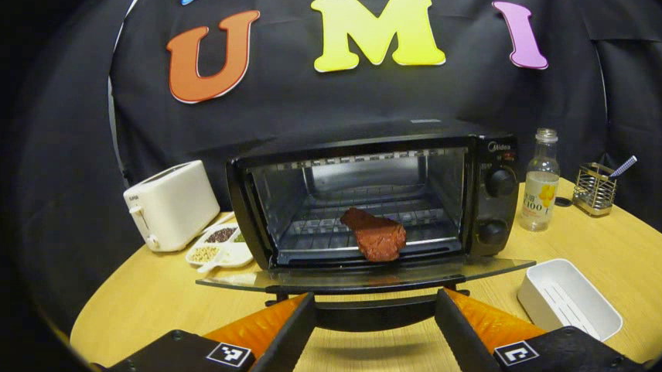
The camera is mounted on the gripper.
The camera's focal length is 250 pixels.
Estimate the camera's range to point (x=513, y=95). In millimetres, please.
486 mm
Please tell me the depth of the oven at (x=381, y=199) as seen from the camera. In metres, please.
0.422 m
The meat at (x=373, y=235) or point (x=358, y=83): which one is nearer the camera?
the meat at (x=373, y=235)
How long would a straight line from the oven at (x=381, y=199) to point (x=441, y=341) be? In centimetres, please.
28.8 cm
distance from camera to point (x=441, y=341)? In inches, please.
6.8 in
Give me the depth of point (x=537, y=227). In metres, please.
0.282 m
